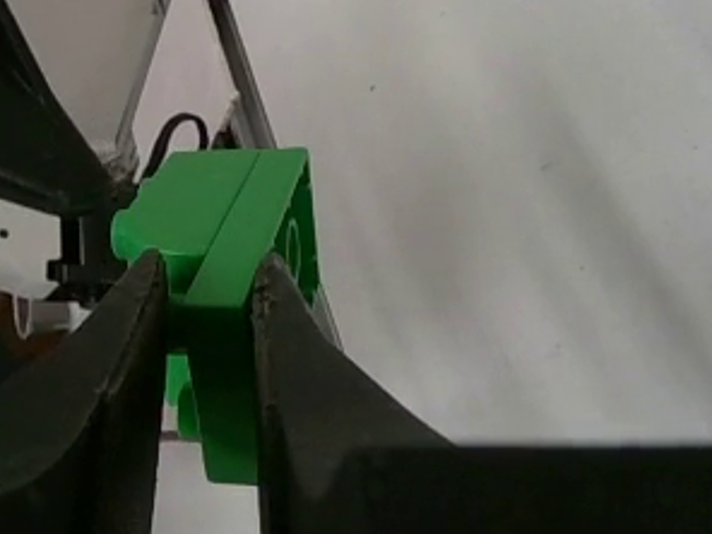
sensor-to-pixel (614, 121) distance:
37.4 cm.
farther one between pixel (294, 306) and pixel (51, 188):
Pixel (51, 188).
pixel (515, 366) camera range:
43.1 cm.
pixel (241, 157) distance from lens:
18.5 cm.
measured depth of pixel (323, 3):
59.4 cm.
